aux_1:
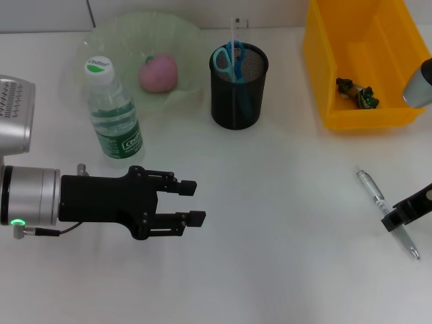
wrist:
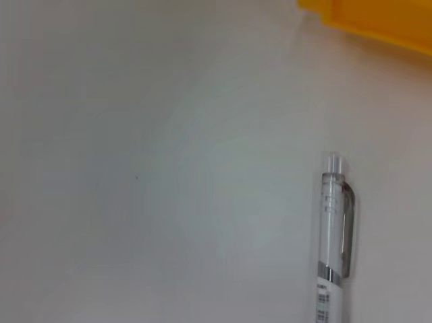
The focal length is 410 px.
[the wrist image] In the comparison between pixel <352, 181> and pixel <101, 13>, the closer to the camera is pixel <352, 181>.
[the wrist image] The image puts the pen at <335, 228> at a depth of 20 centimetres.
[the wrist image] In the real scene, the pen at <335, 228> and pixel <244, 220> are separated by 5 centimetres, point to point.
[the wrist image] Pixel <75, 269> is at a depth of 22 centimetres.
